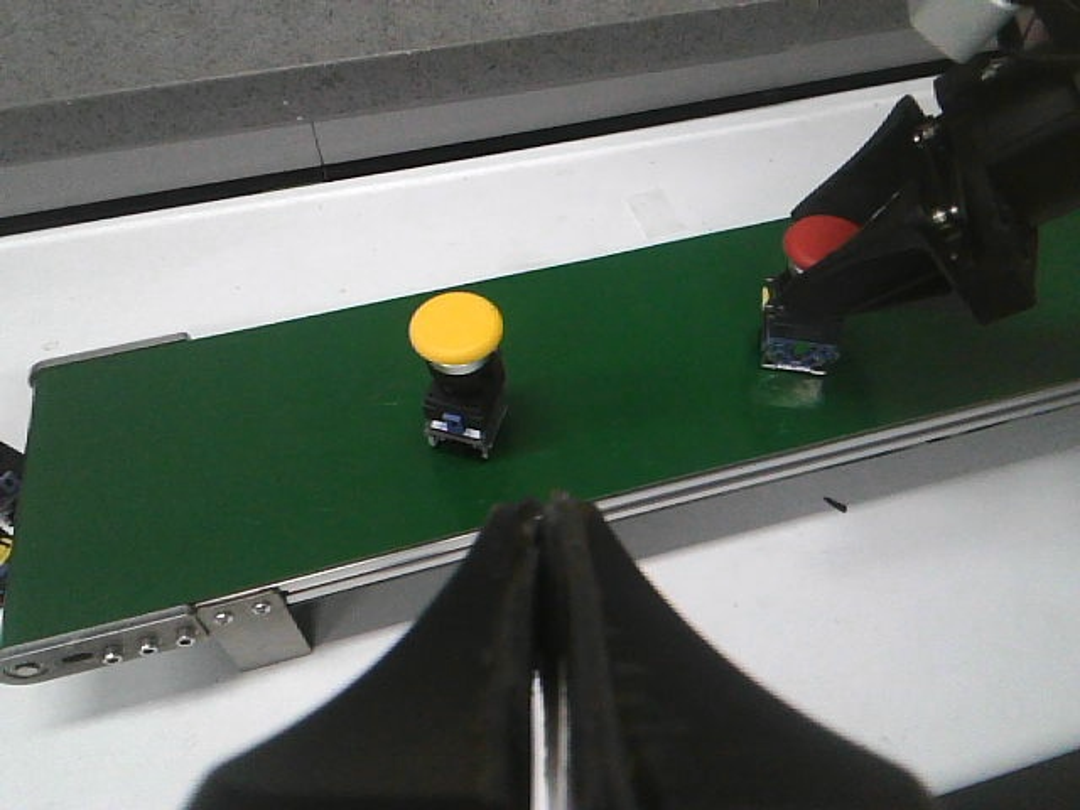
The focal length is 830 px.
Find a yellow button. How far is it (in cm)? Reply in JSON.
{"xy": [456, 328], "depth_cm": 32.2}
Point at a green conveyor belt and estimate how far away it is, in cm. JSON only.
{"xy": [223, 464], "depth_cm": 38.3}
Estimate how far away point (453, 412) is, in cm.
35.0
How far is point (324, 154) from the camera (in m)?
0.607
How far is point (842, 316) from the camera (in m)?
0.376
